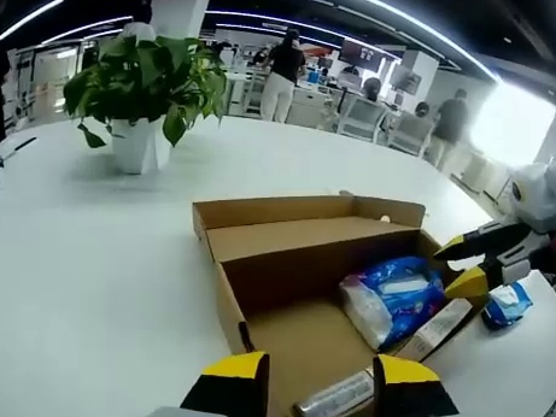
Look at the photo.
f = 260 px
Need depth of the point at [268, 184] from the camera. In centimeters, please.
54.1 cm
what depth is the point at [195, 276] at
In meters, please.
0.304 m
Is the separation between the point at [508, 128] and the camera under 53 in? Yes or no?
no
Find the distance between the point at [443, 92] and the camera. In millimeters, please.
4371 mm
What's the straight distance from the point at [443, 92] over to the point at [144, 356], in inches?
246.5 in
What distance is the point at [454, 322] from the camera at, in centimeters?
21.5 cm
